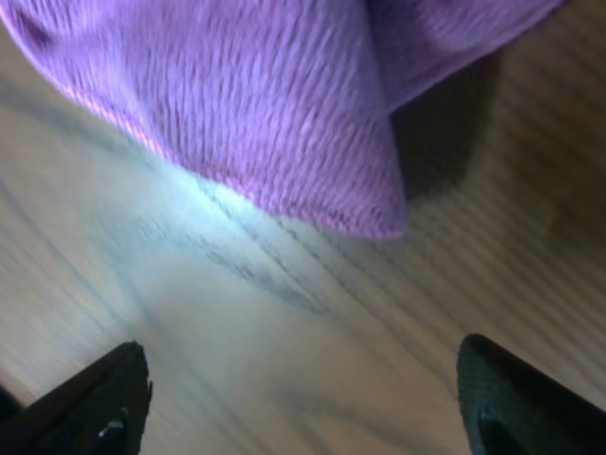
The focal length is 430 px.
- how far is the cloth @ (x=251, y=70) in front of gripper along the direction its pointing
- 0.010 m.
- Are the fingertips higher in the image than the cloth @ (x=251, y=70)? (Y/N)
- N.
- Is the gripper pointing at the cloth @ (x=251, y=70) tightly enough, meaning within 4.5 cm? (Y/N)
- N.
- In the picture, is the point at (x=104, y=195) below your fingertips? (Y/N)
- N.
